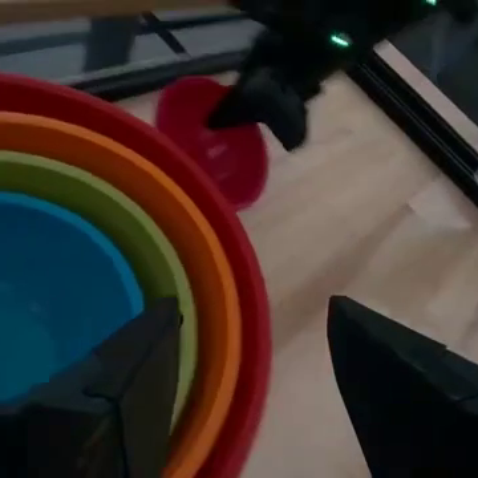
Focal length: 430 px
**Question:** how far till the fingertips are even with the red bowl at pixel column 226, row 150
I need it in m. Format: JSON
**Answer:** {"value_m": 0.303}

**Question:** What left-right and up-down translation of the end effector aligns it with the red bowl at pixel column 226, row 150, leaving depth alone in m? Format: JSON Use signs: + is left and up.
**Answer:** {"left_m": 0.008, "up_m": 0.000}

